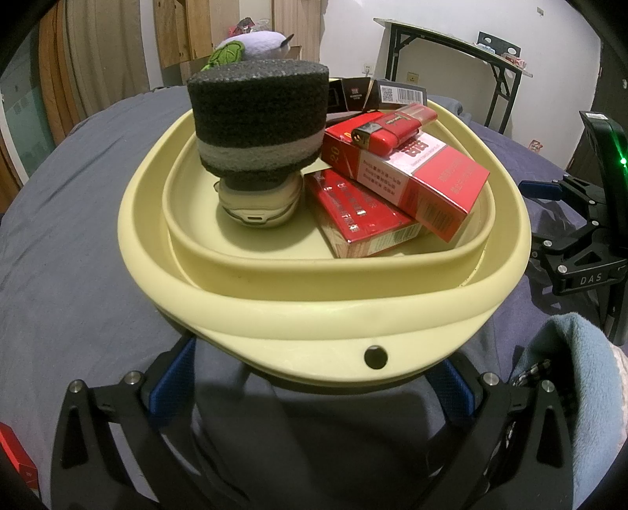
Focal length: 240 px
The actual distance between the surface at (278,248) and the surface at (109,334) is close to 11.8 cm.
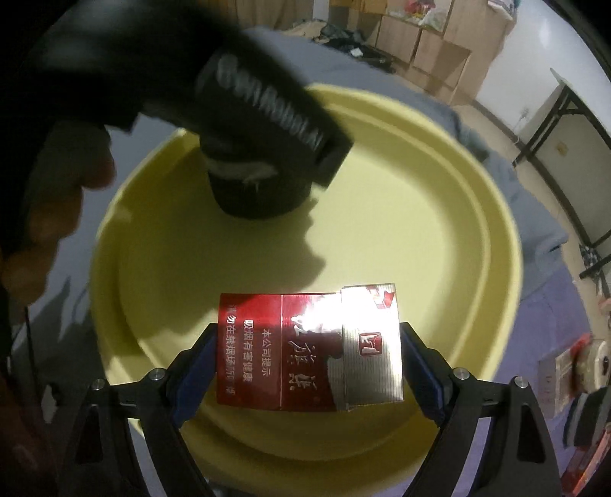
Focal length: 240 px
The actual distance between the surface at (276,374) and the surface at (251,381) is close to 1.3 cm.
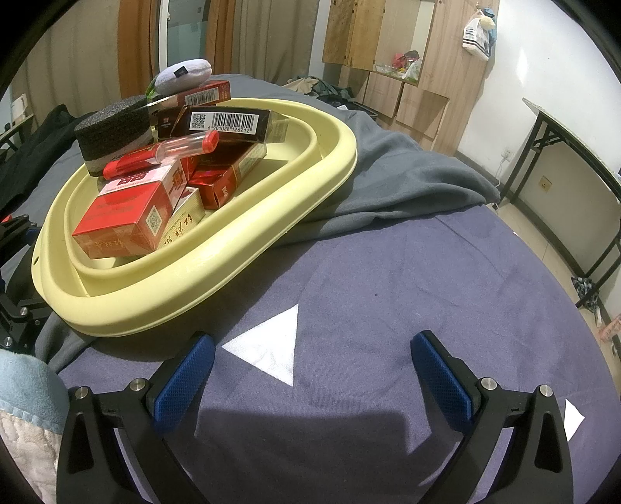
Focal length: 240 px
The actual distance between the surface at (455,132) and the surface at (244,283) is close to 204.4 cm.
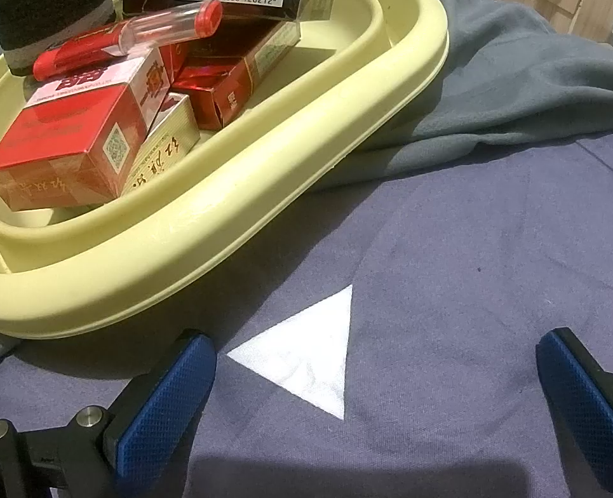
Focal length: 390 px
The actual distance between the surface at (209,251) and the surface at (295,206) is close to 5.3 cm.
